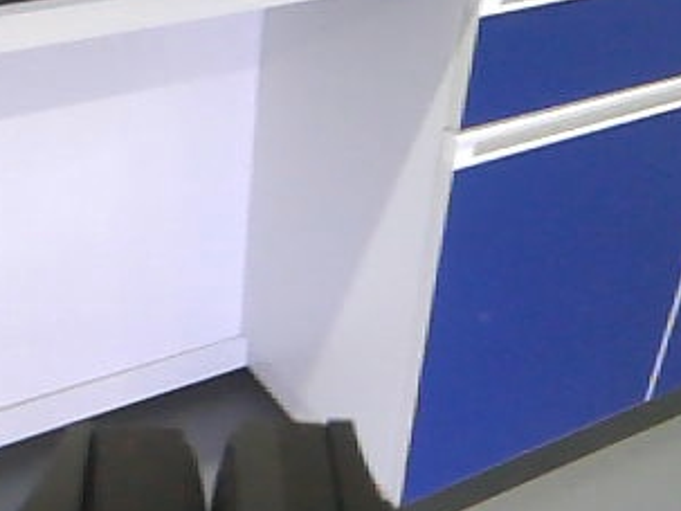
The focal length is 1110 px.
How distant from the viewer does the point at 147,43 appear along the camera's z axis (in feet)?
3.857

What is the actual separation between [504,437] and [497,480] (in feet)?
0.472

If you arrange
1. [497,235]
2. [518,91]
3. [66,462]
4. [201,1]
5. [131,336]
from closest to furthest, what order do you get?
[66,462] → [201,1] → [518,91] → [497,235] → [131,336]

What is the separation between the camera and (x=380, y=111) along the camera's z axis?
1093 millimetres

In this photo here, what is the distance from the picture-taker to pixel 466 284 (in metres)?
1.126

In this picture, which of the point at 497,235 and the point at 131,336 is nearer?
the point at 497,235

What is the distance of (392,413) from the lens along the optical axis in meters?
1.222

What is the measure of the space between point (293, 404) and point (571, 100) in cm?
54.5

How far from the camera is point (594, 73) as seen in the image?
3.546 feet

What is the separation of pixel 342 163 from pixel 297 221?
0.134 meters

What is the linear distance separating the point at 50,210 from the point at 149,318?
0.748 ft

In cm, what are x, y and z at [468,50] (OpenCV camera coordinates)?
(11.0, -17.8, 97.7)

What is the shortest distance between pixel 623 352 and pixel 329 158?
434mm

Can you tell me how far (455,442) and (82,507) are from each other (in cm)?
117.4

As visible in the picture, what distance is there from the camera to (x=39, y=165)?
1174 millimetres

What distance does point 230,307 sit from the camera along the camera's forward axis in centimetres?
145.0

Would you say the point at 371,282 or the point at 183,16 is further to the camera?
the point at 371,282

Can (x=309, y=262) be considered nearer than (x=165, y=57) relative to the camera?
No

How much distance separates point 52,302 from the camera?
4.200 feet

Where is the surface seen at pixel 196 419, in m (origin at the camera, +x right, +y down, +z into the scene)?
(-0.190, 0.217, 1.460)

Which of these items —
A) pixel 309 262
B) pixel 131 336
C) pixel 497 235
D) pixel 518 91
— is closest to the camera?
pixel 518 91

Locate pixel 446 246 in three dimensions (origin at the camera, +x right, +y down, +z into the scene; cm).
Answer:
(9.9, -0.9, 108.2)

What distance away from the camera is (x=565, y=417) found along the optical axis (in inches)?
53.24
